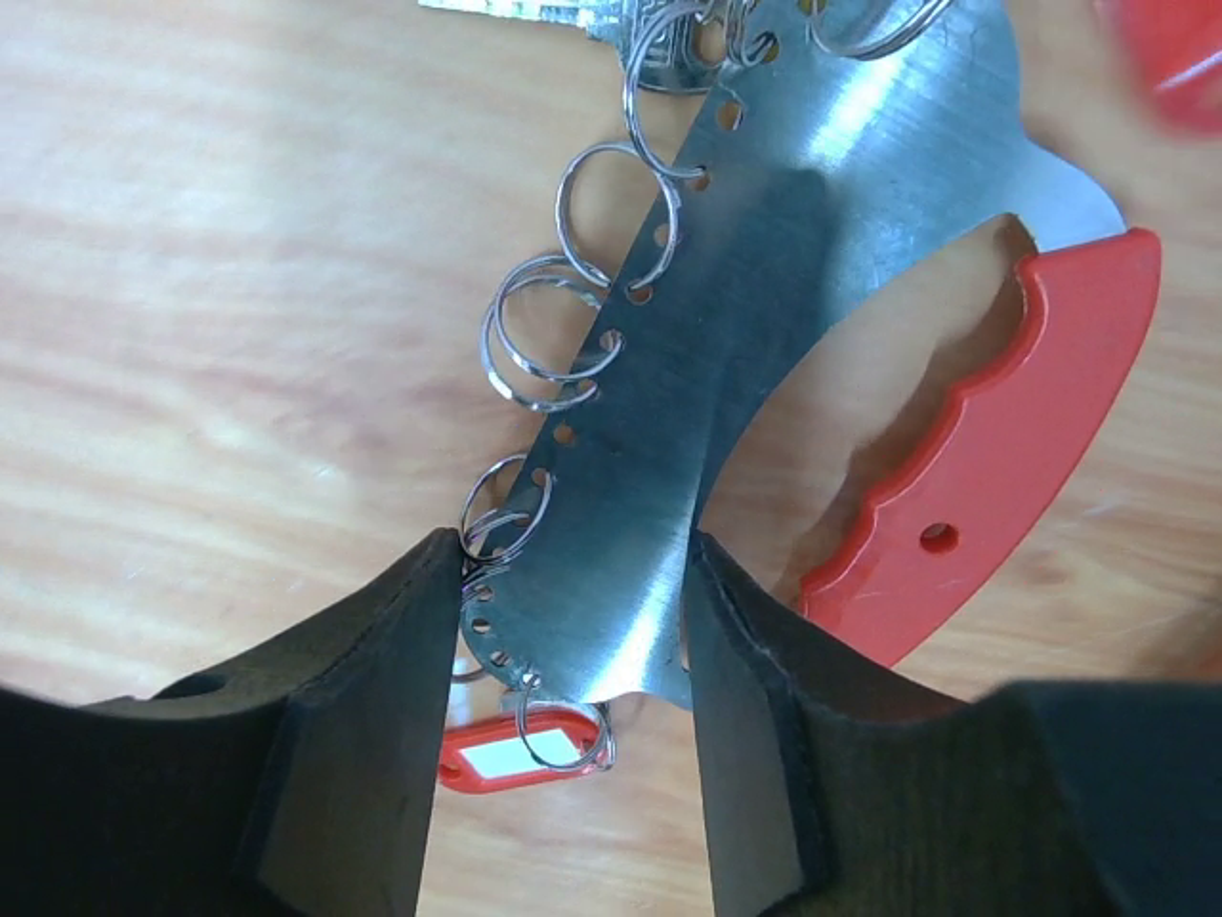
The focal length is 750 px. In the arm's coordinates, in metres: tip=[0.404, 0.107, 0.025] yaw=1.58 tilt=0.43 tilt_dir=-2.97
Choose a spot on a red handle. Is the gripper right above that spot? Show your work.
Red handle: at (940, 526)
Spot straight below the gripper: (574, 546)
Offset right in the picture ≈ 0.073 m
Offset up in the picture ≈ 0.005 m
Picture right, in the arm's axes = (cos(yaw), sin(yaw)) = (cos(1.58), sin(1.58)) = (-0.009, 1.000)
Picture up, in the arm's axes = (-sin(yaw), cos(yaw)) = (-1.000, -0.009)
Move = offset right × picture right + offset up × picture up = 0.073 × (-0.009, 1.000) + 0.005 × (-1.000, -0.009) = (-0.006, 0.073) m
New position = tip + move = (0.404, 0.107) + (-0.006, 0.073) = (0.398, 0.180) m
Length of the move = √((-0.006)² + 0.073²) = 0.073 m
Lined up (within 0.02 m)? 0.073 ≥ 0.02, so no
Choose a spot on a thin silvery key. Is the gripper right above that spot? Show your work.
Thin silvery key: at (673, 67)
Spot straight below the gripper: (574, 546)
Offset right in the picture ≈ 0.017 m
Offset up in the picture ≈ 0.087 m
Picture right, in the arm's axes = (cos(yaw), sin(yaw)) = (cos(1.58), sin(1.58)) = (-0.009, 1.000)
Picture up, in the arm's axes = (-sin(yaw), cos(yaw)) = (-1.000, -0.009)
Move = offset right × picture right + offset up × picture up = 0.017 × (-0.009, 1.000) + 0.087 × (-1.000, -0.009) = (-0.087, 0.016) m
New position = tip + move = (0.404, 0.107) + (-0.087, 0.016) = (0.317, 0.123) m
Length of the move = √((-0.087)² + 0.016²) = 0.088 m
Lined up (within 0.02 m)? 0.088 ≥ 0.02, so no
